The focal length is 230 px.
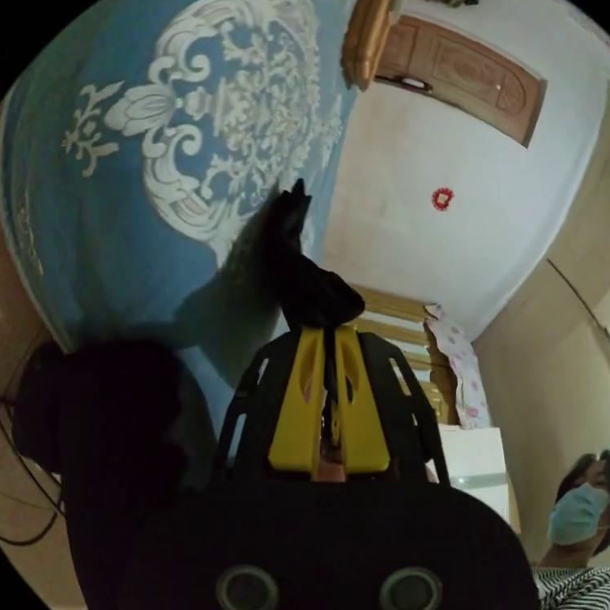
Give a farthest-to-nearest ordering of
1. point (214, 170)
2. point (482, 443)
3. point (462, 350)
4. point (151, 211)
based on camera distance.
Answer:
1. point (462, 350)
2. point (482, 443)
3. point (214, 170)
4. point (151, 211)

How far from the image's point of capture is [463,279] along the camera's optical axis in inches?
103.78

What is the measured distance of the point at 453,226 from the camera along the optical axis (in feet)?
7.410

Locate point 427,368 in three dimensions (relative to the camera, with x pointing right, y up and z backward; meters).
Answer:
(1.377, -0.698, -2.270)

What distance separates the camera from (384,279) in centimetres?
295.8

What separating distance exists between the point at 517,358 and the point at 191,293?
11.993ft

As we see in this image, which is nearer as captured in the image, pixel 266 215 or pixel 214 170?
pixel 214 170

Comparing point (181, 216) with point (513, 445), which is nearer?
point (181, 216)

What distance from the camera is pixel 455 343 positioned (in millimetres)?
2478

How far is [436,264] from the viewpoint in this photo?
2.620 meters

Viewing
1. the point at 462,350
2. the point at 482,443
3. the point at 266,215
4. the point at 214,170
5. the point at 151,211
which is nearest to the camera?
the point at 151,211

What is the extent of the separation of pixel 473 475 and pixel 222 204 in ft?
8.297

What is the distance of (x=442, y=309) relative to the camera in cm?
295.3

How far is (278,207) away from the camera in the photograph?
323 millimetres

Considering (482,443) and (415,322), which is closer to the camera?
(482,443)

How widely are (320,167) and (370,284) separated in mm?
2613

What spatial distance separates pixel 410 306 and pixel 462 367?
111.8 cm

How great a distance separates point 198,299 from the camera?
7.63 inches

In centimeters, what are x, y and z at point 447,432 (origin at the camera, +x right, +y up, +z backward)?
(133.1, -116.8, -165.3)

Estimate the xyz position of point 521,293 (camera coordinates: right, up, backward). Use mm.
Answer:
(3170, 288, -2437)

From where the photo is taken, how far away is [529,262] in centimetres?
217.4

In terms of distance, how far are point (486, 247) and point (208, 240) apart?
3211mm

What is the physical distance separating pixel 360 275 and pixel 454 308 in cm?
153.4
